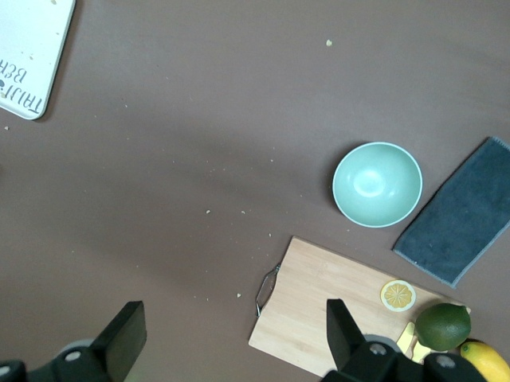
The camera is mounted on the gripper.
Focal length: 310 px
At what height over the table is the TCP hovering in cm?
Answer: 40cm.
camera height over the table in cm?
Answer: 55cm.
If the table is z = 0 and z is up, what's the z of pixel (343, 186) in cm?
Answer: 2cm.
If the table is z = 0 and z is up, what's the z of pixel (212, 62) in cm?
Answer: 0cm.
